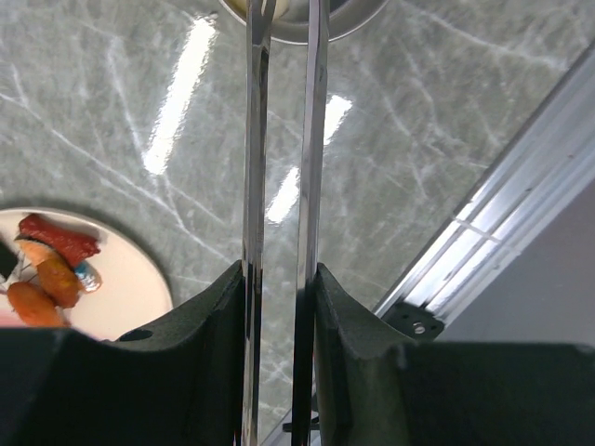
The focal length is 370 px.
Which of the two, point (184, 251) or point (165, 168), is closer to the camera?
point (165, 168)

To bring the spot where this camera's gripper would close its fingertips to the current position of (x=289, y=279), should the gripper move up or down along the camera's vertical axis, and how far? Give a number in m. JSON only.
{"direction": "down", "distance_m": 0.037}

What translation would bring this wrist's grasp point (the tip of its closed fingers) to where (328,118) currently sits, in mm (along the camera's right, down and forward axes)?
(31, -102, 138)

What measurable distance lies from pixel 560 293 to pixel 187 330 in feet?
1.500

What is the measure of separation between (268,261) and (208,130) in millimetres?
137

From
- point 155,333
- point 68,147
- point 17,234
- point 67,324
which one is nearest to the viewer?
point 155,333

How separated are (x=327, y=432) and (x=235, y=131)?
0.249 meters

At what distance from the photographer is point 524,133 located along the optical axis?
304 millimetres

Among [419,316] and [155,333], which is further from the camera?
[419,316]

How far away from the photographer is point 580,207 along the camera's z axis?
345 millimetres

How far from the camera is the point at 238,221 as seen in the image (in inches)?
13.00

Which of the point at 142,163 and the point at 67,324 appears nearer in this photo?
the point at 142,163

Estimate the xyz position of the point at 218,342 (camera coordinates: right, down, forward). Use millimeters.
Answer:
(-17, 26, 80)

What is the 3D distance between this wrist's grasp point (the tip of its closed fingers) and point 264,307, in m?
0.248

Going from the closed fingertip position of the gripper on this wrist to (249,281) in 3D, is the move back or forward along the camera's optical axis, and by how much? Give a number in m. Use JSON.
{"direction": "back", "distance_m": 0.023}

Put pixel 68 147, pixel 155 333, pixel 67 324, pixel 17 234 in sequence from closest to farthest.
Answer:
1. pixel 155 333
2. pixel 68 147
3. pixel 17 234
4. pixel 67 324

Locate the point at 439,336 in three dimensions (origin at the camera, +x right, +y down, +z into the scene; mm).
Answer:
(168, 131, 425)

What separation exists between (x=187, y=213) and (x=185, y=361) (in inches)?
10.94

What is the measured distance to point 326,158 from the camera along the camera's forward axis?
12.00 inches

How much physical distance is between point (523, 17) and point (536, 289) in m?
0.279

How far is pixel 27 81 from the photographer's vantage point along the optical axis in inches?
10.20

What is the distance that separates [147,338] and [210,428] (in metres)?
0.024

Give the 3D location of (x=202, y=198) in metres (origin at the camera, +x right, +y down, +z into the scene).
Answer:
(-0.082, -0.023, 0.316)

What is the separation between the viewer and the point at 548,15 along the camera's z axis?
0.852 feet

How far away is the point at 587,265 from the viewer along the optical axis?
383 mm

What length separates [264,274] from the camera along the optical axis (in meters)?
0.364

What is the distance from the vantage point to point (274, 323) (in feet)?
1.313
